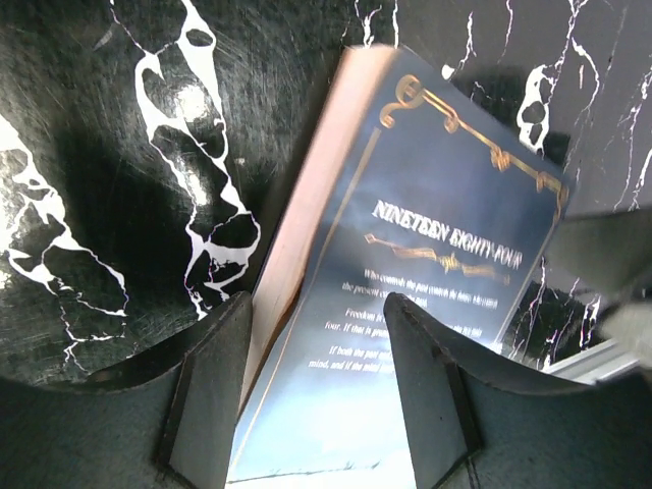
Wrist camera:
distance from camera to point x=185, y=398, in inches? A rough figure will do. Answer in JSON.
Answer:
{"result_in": 3}
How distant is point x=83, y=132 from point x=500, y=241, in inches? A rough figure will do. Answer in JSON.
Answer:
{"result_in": 7}
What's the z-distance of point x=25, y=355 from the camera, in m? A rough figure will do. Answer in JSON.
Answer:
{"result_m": 0.12}
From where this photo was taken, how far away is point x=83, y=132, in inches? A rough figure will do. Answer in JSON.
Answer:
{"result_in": 4}
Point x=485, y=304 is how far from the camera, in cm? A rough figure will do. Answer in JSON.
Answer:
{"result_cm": 20}
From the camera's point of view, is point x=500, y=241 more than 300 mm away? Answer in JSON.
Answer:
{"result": false}
